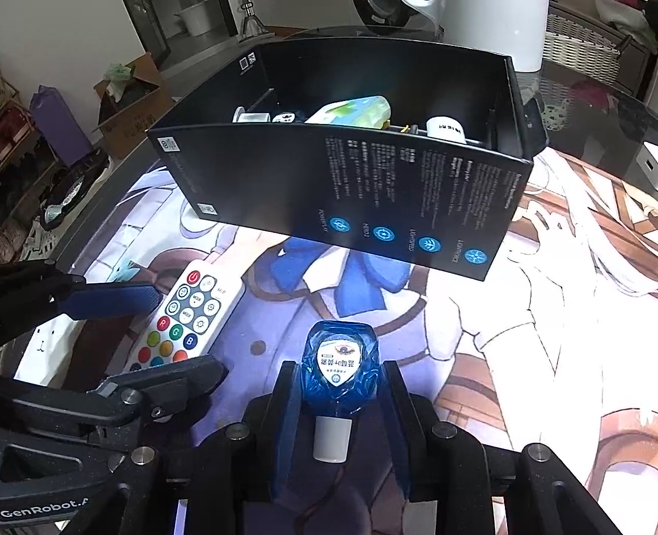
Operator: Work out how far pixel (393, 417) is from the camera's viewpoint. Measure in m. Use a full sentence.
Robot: Relative to the camera, pixel (393, 417) sits at a depth of 0.088 m.
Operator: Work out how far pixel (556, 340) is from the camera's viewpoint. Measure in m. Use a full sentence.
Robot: Relative to the camera, pixel (556, 340) sits at a depth of 0.119 m.
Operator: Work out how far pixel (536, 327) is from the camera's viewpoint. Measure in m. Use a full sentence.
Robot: Relative to the camera, pixel (536, 327) sits at a depth of 0.124 m.
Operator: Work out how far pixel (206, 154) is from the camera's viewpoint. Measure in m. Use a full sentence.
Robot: Relative to the camera, pixel (206, 154) sits at a depth of 0.134 m.
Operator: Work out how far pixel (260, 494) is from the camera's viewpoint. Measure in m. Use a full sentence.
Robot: Relative to the camera, pixel (260, 494) sits at a depth of 0.061 m.
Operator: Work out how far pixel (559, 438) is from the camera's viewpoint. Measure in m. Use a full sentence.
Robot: Relative to the camera, pixel (559, 438) sits at a depth of 0.094 m.
